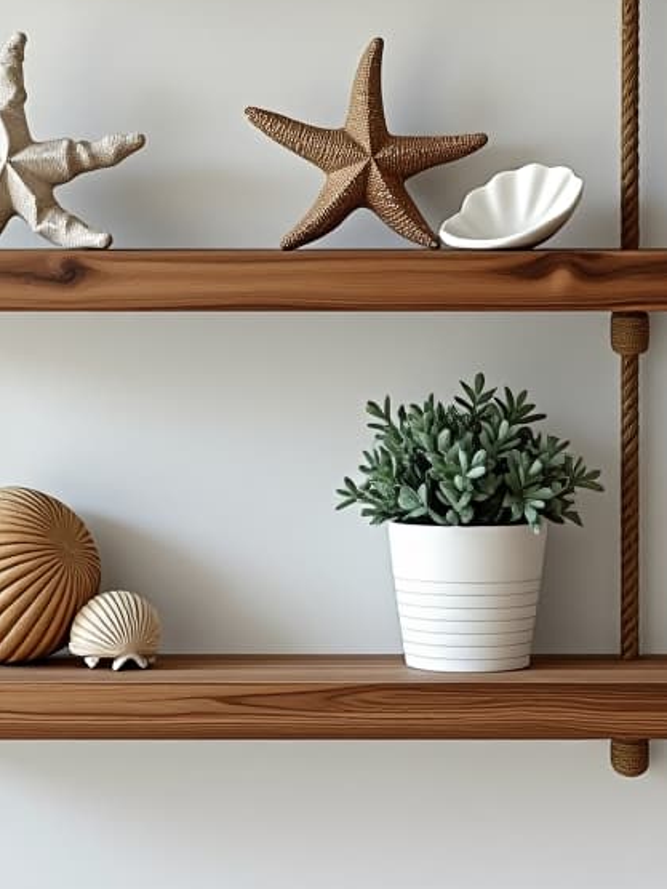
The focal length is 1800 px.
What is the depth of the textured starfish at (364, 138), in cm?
137.4
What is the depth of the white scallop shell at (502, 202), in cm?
140.6
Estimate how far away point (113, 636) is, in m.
1.371
